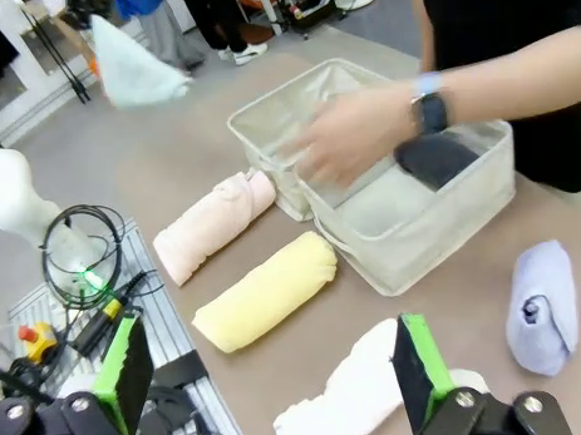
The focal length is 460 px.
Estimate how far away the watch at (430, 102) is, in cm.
48.6
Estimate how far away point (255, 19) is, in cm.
366.4
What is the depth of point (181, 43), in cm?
352.2
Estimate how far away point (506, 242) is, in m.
0.623
